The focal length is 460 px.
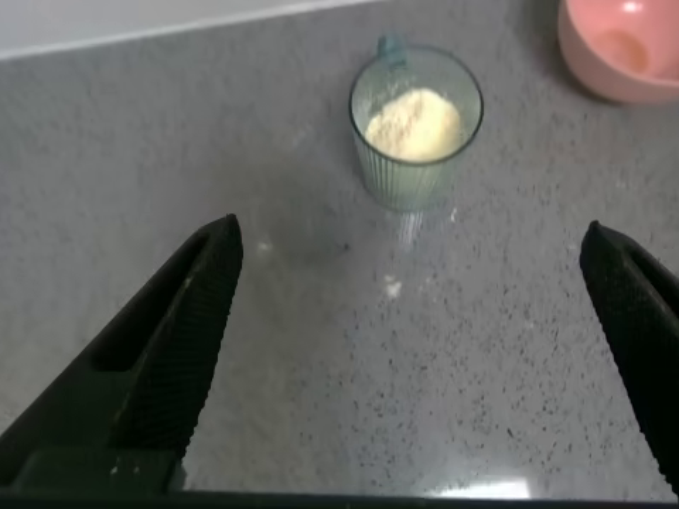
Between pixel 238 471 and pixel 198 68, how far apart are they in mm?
343

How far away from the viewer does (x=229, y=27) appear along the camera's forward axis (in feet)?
1.41

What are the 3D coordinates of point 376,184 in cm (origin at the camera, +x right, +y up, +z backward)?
(2.8, 5.2, -33.6)

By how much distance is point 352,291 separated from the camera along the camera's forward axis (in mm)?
364

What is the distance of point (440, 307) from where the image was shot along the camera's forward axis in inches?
14.01

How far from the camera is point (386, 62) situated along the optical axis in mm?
298

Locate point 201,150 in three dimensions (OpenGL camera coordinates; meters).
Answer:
(-0.118, 0.090, -0.402)

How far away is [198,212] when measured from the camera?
0.39m

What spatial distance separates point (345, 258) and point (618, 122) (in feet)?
0.87

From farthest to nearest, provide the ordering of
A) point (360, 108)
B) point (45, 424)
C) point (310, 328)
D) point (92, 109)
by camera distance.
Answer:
point (92, 109), point (310, 328), point (360, 108), point (45, 424)

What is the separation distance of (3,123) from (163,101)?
0.14 meters

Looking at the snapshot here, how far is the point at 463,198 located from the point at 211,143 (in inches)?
8.71

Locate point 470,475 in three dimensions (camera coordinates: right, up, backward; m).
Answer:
(0.096, -0.161, -0.326)

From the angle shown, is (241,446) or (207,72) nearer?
(241,446)

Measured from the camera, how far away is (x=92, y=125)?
0.41 meters

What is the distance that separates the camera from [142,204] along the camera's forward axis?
394 mm

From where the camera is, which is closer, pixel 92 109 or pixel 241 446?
pixel 241 446

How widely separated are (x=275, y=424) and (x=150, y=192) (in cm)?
21.7

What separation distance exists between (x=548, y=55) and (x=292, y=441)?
39.4 centimetres

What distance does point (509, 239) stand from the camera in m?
0.36

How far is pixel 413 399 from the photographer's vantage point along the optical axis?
0.34 m

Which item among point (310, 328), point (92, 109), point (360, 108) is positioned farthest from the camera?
point (92, 109)
